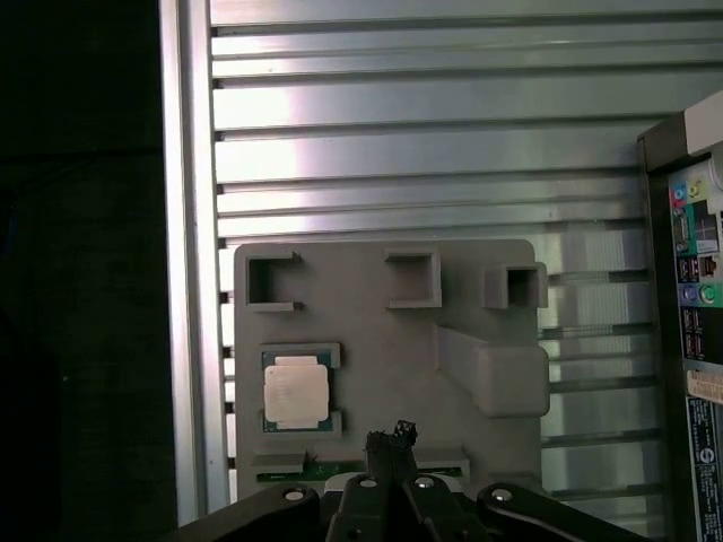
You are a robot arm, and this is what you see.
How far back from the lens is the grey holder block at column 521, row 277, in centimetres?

Roughly 30.7cm.

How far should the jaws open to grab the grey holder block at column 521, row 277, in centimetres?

Roughly 4.7cm.

